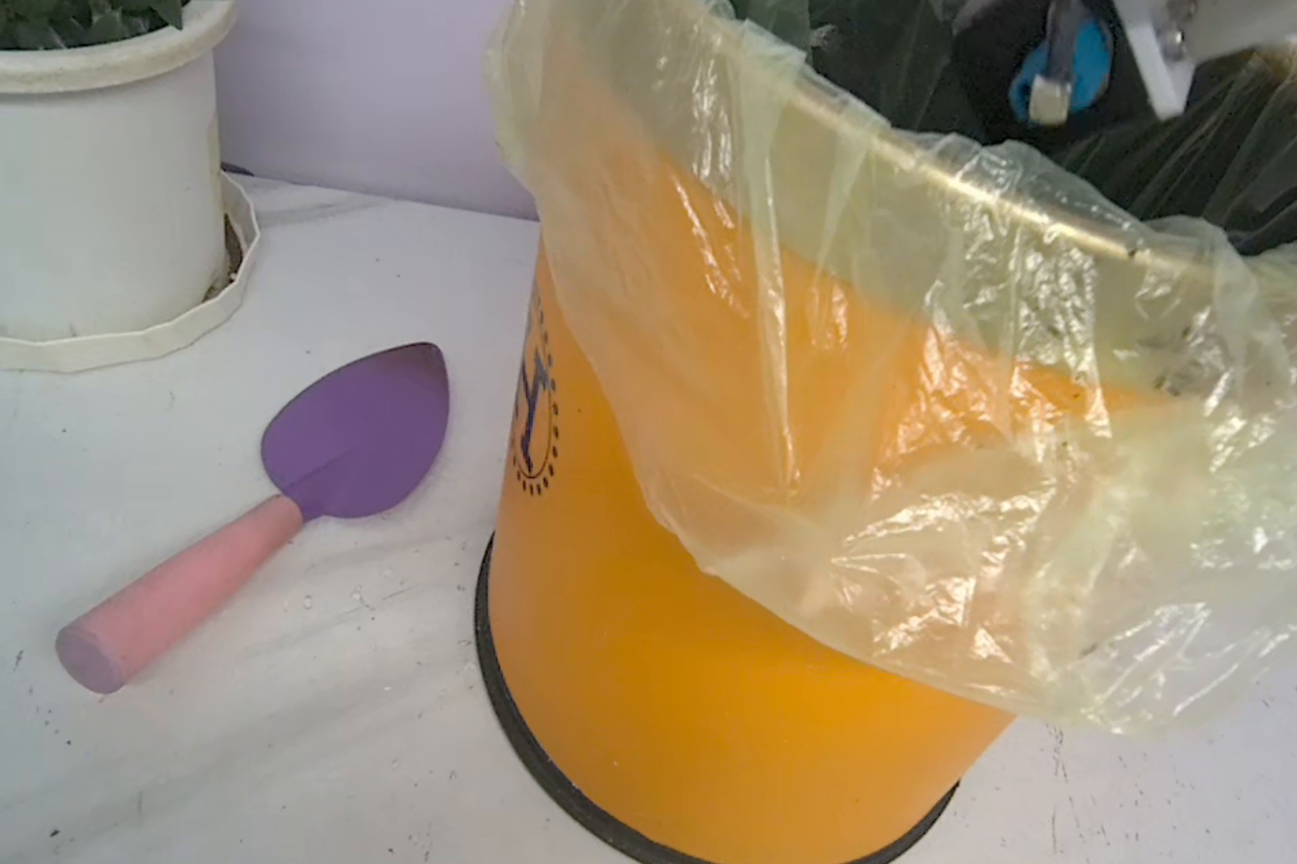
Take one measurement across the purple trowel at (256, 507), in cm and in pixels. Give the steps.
True size ~ 19.5 cm
Opposite edges: (57, 639), (446, 383)
Size in pixels = sqrt((446 - 57)**2 + (639 - 383)**2) = 466 px
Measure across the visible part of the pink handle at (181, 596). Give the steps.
True size ~ 9.9 cm
Opposite edges: (69, 673), (301, 515)
Size in pixels = sqrt((301 - 69)**2 + (673 - 515)**2) = 281 px
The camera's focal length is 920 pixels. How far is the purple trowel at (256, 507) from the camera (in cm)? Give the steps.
Distance from the camera = focal length * true size / size in pixels = 920 * 19.5 / 466 = 38.5 cm
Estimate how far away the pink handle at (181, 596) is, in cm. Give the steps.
Distance from the camera = focal length * true size / size in pixels = 920 * 9.9 / 281 = 32.4 cm
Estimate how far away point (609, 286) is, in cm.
19.6
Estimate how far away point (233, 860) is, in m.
0.307
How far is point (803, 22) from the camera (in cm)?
31.1
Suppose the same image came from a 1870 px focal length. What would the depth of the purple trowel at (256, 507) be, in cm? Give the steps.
Distance from the camera = focal length * true size / size in pixels = 1870 * 19.5 / 466 = 78.3 cm
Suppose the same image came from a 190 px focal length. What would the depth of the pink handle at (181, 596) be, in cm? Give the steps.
Distance from the camera = focal length * true size / size in pixels = 190 * 9.9 / 281 = 6.7 cm
